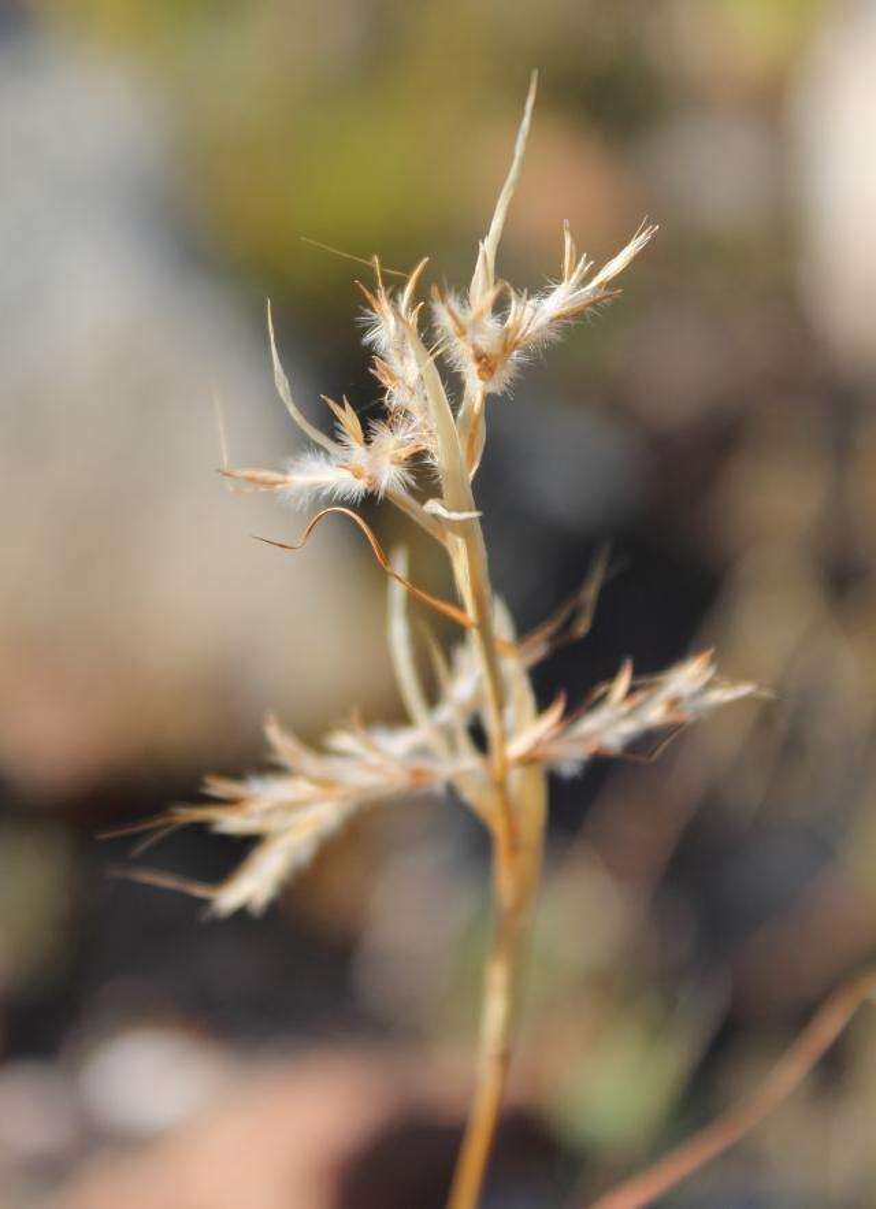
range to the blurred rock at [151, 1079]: 30.2 cm.
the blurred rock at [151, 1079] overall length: 2.4 cm.
